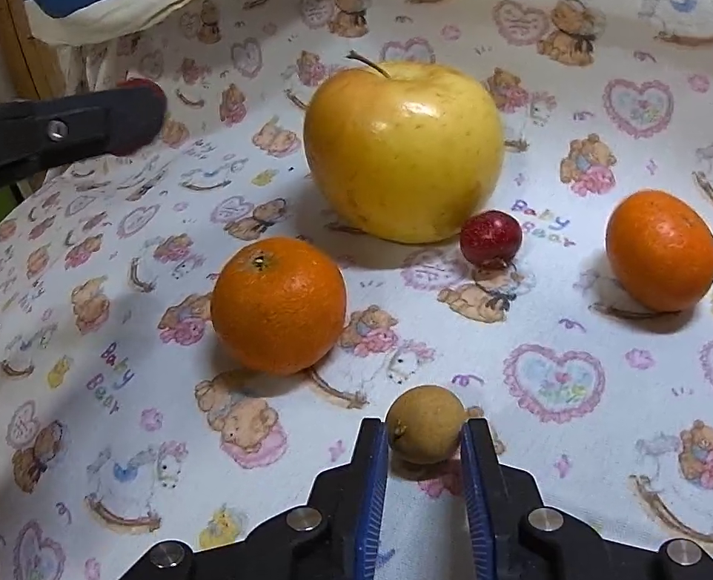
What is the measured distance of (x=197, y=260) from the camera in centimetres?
23.3

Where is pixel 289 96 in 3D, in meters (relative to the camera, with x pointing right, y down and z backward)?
(-0.051, -0.137, -0.303)

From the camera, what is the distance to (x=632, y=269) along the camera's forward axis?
5.70 inches

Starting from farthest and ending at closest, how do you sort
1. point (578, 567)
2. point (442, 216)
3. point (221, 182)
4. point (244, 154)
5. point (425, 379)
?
point (244, 154) > point (221, 182) > point (442, 216) > point (425, 379) > point (578, 567)

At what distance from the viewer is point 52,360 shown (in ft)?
0.659

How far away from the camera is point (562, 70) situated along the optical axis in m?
0.195

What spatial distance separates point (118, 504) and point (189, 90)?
33.3cm

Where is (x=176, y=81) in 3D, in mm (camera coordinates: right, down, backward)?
(-166, -185, -356)

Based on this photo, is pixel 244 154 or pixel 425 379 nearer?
pixel 425 379

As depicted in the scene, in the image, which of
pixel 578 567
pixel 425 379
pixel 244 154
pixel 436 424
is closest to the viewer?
pixel 578 567

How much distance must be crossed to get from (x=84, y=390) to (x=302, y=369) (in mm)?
110

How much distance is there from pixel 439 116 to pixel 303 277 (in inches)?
3.14

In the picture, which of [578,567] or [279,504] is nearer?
[578,567]

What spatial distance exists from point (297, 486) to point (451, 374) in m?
0.066

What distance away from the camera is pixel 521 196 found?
0.732 feet

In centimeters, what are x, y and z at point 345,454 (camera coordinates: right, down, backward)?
(-0.4, 5.3, -14.1)

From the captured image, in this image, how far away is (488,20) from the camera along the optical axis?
7.90 inches

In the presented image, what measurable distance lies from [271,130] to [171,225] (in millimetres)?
107

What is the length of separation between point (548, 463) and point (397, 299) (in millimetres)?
90

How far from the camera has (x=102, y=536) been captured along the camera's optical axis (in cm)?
13.0

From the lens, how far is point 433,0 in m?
0.208

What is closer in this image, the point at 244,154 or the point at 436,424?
the point at 436,424

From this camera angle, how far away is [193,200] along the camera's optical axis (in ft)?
0.922
